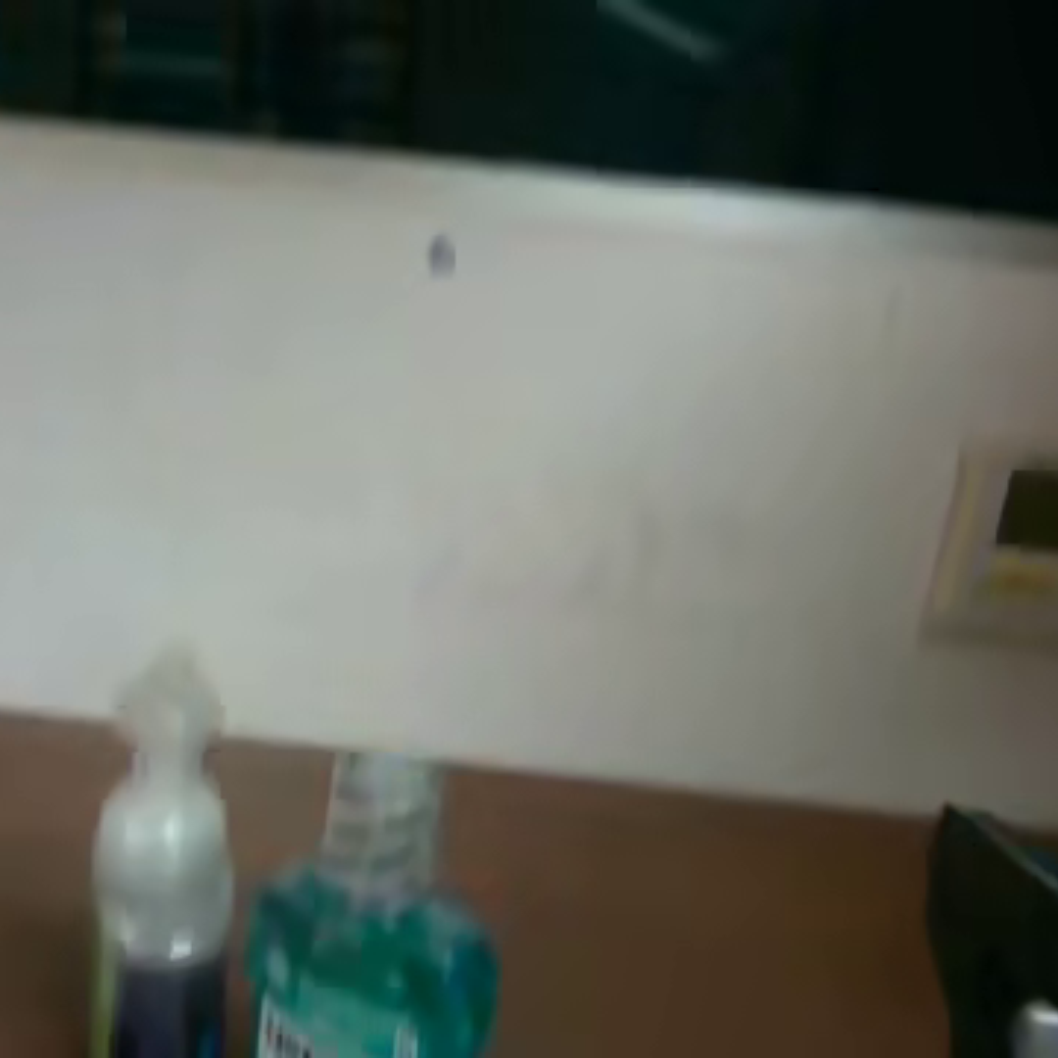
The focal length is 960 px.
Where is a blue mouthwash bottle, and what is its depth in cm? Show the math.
Pixel: (371, 968)
Edge pixels: (257, 906), (456, 906)
Apparent size = 456 - 257 = 199 px
Physical size ~ 5.7 cm
Distance = focal length * physical size / apparent size = 960 * 5.7 / 199 = 27.5 cm
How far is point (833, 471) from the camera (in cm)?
58.2
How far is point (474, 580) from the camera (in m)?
0.623
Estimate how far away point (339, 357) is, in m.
0.592
